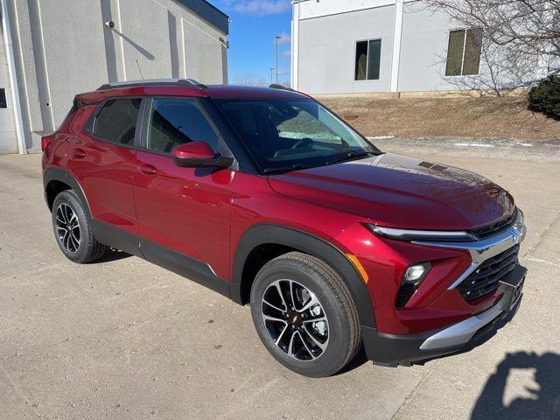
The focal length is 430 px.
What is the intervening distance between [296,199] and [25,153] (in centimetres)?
1400

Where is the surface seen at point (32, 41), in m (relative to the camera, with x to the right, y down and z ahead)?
(-7.65, -5.22, 13.36)

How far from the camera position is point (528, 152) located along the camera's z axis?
444 inches

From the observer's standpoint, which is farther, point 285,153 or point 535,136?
point 535,136

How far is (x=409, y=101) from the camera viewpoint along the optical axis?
19828mm

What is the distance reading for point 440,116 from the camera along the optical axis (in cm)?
1695

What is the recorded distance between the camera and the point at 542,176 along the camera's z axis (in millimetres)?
8641

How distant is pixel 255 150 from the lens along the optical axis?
9.71ft

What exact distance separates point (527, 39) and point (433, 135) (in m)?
5.24

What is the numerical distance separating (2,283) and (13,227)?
209 centimetres

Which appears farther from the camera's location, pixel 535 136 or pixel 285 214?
pixel 535 136

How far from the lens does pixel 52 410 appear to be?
7.89 ft

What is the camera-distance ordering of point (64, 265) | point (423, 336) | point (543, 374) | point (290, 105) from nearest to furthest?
point (423, 336) → point (543, 374) → point (290, 105) → point (64, 265)

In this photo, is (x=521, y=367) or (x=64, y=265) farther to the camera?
(x=64, y=265)

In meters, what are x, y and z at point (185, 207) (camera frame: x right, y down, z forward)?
(-0.69, -0.02, 3.12)

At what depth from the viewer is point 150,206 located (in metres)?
3.43

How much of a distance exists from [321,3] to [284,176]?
74.5 feet

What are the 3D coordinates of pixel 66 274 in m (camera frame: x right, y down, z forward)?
(-2.09, 0.63, 4.22)

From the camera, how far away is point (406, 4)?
20.0 meters

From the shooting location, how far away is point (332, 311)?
2.37 metres

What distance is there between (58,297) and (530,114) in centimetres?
1611

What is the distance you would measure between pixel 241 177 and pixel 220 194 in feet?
0.66

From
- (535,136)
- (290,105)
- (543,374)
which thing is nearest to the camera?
(543,374)
